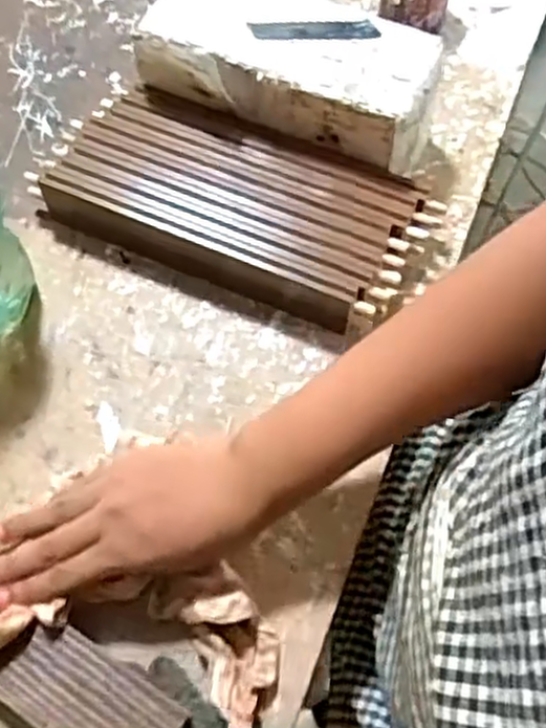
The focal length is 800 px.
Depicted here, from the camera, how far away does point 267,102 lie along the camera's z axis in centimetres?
60.4

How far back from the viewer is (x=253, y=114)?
62.3cm

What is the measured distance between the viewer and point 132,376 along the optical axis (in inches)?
23.34

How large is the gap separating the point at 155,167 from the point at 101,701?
1.228 feet

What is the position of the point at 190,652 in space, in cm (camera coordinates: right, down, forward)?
(-5.0, 17.4, 50.2)

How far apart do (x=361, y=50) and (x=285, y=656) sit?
0.429 metres

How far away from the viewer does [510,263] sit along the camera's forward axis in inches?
16.47

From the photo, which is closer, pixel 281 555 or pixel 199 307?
pixel 281 555

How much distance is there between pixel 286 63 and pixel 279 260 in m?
0.152

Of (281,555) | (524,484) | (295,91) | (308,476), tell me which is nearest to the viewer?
(524,484)

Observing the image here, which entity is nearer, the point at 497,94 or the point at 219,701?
the point at 219,701

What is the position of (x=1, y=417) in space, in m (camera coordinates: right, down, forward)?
(-0.192, 0.037, 0.579)

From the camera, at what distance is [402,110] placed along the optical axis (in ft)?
1.862

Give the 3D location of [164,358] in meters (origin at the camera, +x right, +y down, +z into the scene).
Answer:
(-0.081, -0.005, 0.601)

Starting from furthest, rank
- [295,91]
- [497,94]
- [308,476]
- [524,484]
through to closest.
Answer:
[497,94], [295,91], [308,476], [524,484]

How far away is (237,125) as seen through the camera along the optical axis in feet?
2.078

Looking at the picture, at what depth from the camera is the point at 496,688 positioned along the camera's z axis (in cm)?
31.1

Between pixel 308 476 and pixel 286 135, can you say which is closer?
pixel 308 476

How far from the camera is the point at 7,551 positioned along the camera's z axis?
0.497m

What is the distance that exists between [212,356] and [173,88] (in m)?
0.227

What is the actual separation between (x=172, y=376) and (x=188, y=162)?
168 mm

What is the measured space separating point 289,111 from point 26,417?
299mm

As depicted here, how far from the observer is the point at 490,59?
2.431 feet
